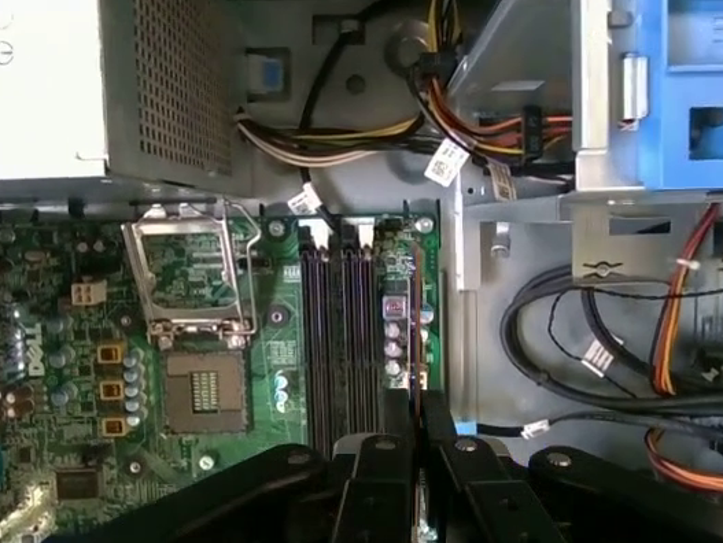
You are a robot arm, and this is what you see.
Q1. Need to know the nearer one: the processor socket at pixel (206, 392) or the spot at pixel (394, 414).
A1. The spot at pixel (394, 414) is in front.

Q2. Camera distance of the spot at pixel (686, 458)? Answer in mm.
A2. I'd say 286 mm.

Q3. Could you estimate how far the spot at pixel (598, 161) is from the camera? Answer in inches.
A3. It's about 5 in away.

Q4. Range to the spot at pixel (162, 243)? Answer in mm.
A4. The depth is 267 mm.

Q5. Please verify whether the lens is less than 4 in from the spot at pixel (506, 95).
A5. nope

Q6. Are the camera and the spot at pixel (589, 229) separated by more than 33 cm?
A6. nope

